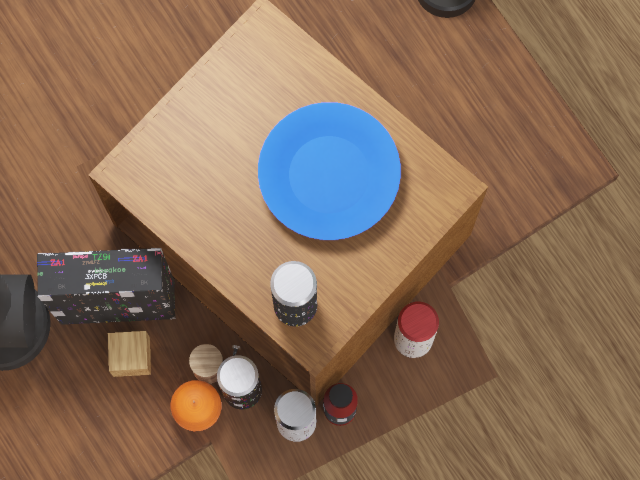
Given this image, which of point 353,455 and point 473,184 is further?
point 353,455

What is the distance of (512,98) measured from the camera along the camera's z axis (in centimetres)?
238.2

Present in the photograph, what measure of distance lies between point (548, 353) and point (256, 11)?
1.257m

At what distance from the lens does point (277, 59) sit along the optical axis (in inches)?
83.73

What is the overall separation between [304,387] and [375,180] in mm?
348

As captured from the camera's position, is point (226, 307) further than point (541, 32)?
No

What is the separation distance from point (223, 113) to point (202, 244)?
17.0cm

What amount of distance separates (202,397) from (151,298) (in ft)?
0.516

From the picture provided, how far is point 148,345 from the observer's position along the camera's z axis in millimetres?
2278

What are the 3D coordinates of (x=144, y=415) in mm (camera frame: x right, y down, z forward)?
(-237, 237, 2280)

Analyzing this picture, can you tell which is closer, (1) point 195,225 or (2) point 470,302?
(1) point 195,225

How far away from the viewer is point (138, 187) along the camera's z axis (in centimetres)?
208.9

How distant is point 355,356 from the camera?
7.344ft

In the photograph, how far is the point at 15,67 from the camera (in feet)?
7.856

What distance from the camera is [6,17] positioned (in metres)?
2.412

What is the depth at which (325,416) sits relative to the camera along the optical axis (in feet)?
7.466

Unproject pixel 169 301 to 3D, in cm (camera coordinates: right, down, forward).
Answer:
(-19.8, 8.1, 222.5)
